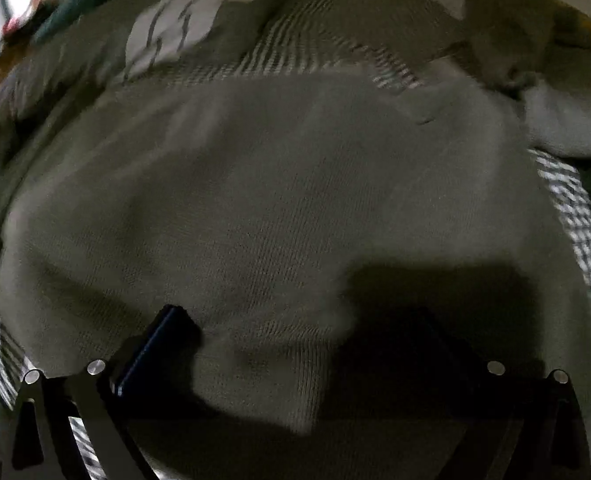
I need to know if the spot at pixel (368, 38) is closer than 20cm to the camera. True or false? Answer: false
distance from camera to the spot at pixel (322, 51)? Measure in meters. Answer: 0.39m
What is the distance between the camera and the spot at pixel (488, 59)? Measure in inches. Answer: 11in
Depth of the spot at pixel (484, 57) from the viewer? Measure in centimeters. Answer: 29cm
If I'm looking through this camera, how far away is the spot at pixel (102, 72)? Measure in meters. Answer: 0.36m
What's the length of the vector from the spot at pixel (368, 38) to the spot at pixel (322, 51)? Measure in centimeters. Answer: 15cm
